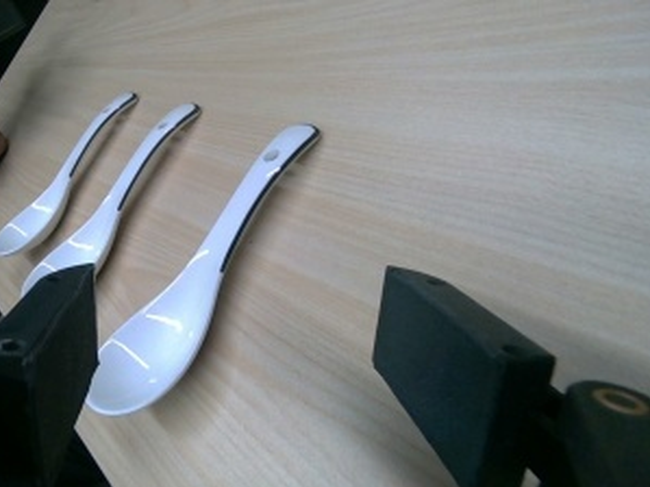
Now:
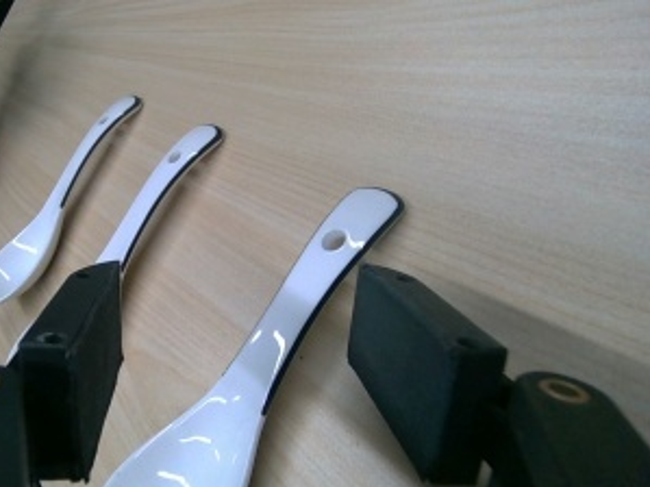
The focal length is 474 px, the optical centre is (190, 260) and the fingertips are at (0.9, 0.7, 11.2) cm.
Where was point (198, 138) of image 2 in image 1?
[180, 111]
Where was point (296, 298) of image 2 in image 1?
[243, 196]
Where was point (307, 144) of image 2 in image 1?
[259, 106]
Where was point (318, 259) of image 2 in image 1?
[259, 170]
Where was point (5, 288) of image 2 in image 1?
[20, 241]
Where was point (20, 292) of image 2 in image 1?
[29, 248]
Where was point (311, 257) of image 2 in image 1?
[255, 170]
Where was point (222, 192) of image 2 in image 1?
[198, 148]
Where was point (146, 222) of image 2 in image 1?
[137, 177]
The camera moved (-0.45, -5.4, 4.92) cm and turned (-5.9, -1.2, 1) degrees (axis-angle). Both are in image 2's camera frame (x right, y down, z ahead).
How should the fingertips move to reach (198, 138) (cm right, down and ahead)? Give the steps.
Match in image 1: (180, 111)
Lens distortion: small
Without the rotation = (180, 111) rotated by (5.9, 1.2, -1) degrees = (187, 56)
Disparity in y = 56 - 138 = -82 px
Pixels from centre = 56 - 260 = -204 px
Depth = (focal length * move down - pixels from centre * move ahead) / disparity = (474 * (-5.4) - (-204) * 4.92) / (-82) = (-2559.6 - (-1003.68)) / (-82) = -1555.92 / (-82) = 19.0 cm
Right of the camera = (x - centre x) * depth / focal length = (198 - 190) * 19.0 / 474 = 0.3 cm
Down from the camera = (y - centre y) * depth / focal length = (138 - 260) * 19.0 / 474 = -4.9 cm
From the fingertips = (right, down, depth) - fingertips = (0.3, -4.9, 19.0) - (0.9, 0.7, 11.2) = (-0.6, -5.6, 7.8) cm
If I closed now, would that point be between the fingertips? no
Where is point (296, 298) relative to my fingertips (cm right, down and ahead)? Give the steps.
Match in image 1: (243, 196)
Lens distortion: small
Without the rotation = (243, 196) rotated by (5.9, 1.2, -1) degrees = (253, 144)
Disparity in y = 144 - 298 = -154 px
Pixels from centre = 144 - 260 = -116 px
Depth = (focal length * move down - pixels from centre * move ahead) / disparity = (474 * (-5.4) - (-116) * 4.92) / (-154) = (-2559.6 - (-570.72)) / (-154) = -1988.88 / (-154) = 12.9 cm
Right of the camera = (x - centre x) * depth / focal length = (296 - 190) * 12.9 / 474 = 2.9 cm
Down from the camera = (y - centre y) * depth / focal length = (298 - 260) * 12.9 / 474 = 1.0 cm
From the fingertips = (right, down, depth) - fingertips = (2.9, 1.0, 12.9) - (0.9, 0.7, 11.2) = (2.0, 0.3, 1.7) cm
If I closed now, would that point be between the fingertips? maybe
